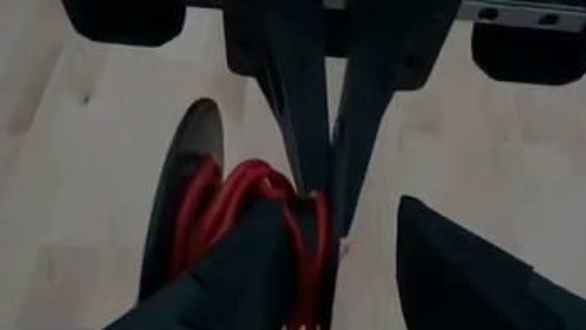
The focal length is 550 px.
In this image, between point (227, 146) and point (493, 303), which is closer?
point (493, 303)

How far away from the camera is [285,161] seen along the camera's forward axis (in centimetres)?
44.3

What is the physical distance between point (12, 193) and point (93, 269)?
0.307 ft

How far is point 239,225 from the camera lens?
3.55 inches

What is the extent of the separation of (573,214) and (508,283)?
1.351ft

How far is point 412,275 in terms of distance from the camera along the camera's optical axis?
92mm

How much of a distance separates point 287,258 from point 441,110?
410 millimetres

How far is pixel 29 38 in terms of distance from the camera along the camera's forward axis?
502 mm

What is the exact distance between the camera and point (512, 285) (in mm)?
70

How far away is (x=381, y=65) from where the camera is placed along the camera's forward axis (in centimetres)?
15.6

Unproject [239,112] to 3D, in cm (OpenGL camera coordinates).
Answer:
(-4.6, 4.5, -46.8)

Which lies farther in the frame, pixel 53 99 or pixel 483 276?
pixel 53 99

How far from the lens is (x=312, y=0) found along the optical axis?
0.516ft

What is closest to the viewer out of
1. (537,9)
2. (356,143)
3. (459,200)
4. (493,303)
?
(493,303)

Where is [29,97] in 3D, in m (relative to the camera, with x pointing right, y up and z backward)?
(-0.226, 0.058, -0.464)

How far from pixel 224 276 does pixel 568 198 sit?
1.425 ft

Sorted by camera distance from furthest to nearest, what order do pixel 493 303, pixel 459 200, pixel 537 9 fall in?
pixel 459 200
pixel 537 9
pixel 493 303

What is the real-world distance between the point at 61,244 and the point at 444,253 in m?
0.37

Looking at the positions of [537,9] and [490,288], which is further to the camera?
[537,9]

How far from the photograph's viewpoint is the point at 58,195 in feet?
1.36

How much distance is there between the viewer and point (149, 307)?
2.57 inches

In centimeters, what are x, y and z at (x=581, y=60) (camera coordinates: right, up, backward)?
(10.5, 3.8, -19.8)

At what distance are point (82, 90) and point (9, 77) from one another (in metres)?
0.07
